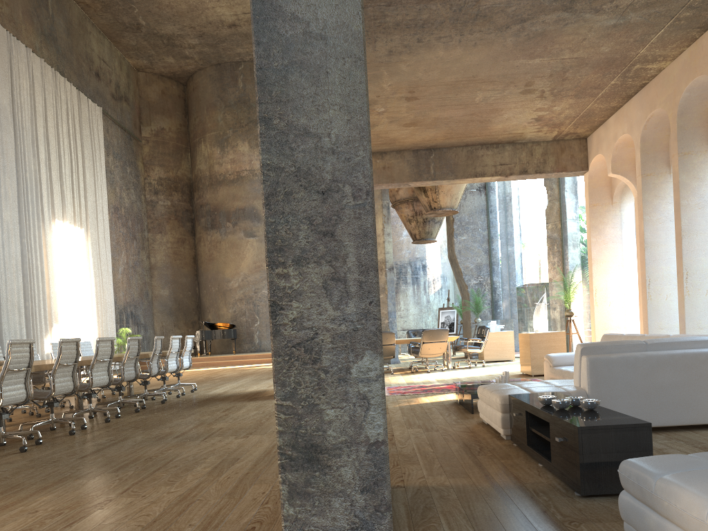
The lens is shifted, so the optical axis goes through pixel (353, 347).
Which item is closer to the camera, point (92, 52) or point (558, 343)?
point (558, 343)

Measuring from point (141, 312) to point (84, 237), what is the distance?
16.7 ft

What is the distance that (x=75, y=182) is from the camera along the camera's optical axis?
17740mm

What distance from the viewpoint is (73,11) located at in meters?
18.6

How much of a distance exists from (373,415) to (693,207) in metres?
6.39

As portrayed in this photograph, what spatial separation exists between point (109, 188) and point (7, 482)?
18.4m

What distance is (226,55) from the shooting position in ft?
75.0

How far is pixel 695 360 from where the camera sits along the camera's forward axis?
4679 millimetres

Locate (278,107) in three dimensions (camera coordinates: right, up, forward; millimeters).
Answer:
(-297, 951, 2406)

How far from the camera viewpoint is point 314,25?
2393mm

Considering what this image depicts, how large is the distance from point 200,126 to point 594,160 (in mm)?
18407

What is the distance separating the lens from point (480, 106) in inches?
323

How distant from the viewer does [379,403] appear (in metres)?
2.43

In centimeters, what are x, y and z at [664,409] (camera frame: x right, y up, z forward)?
(240, -48, 470)

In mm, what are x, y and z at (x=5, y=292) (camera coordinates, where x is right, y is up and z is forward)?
(-8053, 1285, 14056)

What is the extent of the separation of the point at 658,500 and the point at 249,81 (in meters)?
24.4

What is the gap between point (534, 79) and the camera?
737 cm

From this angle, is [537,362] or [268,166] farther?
[537,362]

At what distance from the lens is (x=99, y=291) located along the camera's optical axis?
745 inches

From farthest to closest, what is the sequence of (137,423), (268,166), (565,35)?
(137,423)
(565,35)
(268,166)

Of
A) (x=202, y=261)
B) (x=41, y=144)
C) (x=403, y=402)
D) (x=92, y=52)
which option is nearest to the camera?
(x=403, y=402)

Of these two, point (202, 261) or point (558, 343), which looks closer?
point (558, 343)

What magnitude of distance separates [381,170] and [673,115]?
4.39 meters
